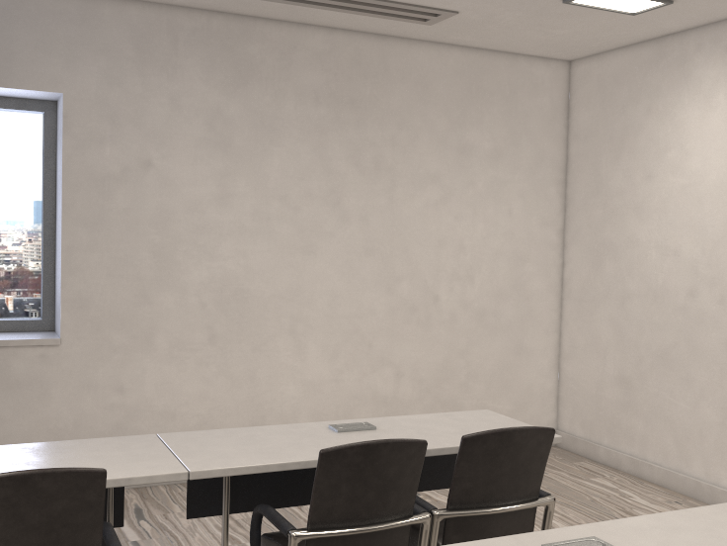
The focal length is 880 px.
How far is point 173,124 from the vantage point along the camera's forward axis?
5.41 m

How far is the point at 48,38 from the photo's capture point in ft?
16.7

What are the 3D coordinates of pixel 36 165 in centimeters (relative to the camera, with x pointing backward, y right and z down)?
(-551, -202, -66)

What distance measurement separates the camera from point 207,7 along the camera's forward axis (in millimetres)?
5388

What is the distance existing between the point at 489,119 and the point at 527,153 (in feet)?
1.35

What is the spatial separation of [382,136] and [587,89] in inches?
63.9

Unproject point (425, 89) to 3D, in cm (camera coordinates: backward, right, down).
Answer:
(-609, 43, -128)

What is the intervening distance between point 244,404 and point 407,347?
1.21 meters

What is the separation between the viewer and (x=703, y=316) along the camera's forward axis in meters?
5.32

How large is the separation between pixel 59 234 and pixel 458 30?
2.81 meters

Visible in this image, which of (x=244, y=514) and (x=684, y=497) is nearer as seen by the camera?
(x=244, y=514)

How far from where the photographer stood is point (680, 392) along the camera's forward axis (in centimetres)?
550

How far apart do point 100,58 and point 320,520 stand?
3478 millimetres

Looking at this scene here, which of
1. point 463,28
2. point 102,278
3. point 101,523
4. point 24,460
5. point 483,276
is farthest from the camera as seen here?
point 483,276

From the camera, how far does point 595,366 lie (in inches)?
247

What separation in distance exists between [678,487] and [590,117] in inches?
105

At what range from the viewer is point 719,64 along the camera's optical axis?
521cm

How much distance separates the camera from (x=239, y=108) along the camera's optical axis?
5.57 m

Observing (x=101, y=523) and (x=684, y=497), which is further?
(x=684, y=497)

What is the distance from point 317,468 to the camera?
8.86ft

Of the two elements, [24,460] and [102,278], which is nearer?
[24,460]

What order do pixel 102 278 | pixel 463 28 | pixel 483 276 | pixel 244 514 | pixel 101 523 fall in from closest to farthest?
1. pixel 101 523
2. pixel 244 514
3. pixel 102 278
4. pixel 463 28
5. pixel 483 276

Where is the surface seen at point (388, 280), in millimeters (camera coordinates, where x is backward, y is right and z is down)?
(-6048, 176, 51)
